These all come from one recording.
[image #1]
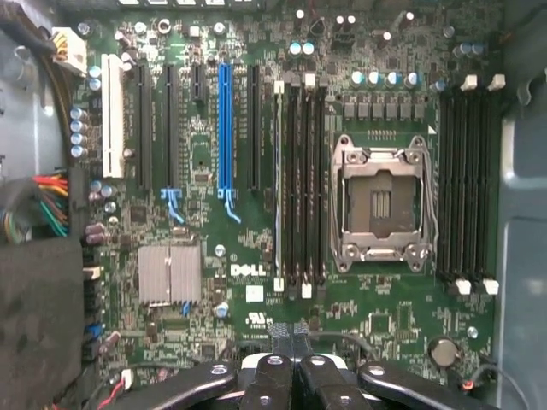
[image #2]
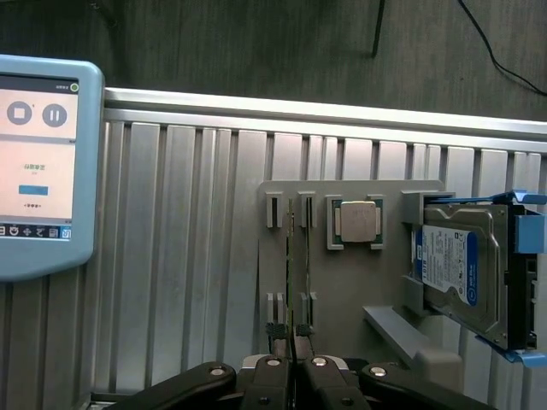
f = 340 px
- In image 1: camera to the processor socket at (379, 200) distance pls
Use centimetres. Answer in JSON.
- {"estimate_cm": 25.3}
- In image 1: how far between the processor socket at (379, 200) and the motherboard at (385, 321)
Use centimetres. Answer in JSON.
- {"estimate_cm": 9.4}
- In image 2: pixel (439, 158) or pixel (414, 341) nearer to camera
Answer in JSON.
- {"estimate": "pixel (414, 341)"}
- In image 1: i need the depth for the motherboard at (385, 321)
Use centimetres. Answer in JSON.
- {"estimate_cm": 25.9}
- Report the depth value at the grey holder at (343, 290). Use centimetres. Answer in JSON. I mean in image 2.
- {"estimate_cm": 37.2}
